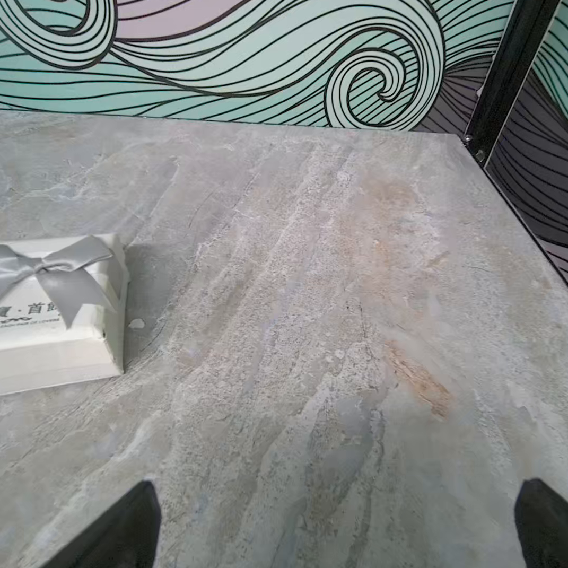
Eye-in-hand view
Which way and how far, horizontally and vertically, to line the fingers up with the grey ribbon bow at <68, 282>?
Go 13.0 cm left and 1.6 cm up.
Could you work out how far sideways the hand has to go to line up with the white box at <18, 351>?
14.3 cm left, approximately.
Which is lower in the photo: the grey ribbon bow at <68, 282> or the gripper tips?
The gripper tips are lower in the photo.
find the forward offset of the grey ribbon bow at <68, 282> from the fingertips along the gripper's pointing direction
Something like 9.7 cm.
